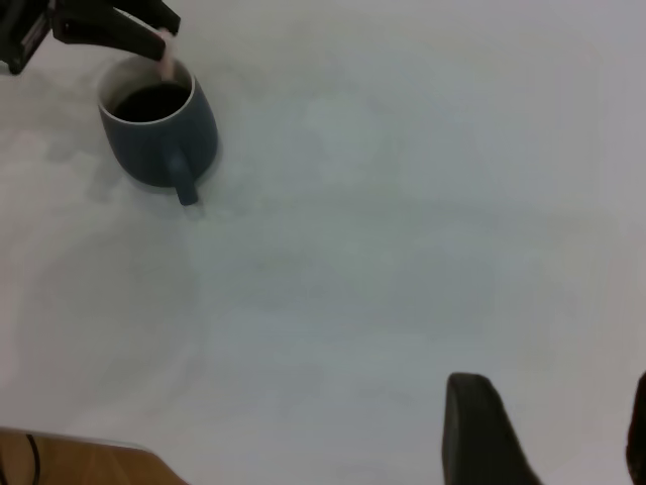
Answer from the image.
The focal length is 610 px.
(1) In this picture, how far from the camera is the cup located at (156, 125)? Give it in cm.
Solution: 49.5
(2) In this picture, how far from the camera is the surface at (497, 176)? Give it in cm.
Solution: 57.8
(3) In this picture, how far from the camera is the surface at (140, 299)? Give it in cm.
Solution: 51.6
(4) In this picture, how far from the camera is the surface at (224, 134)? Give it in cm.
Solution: 60.2
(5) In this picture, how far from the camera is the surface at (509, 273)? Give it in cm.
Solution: 52.7
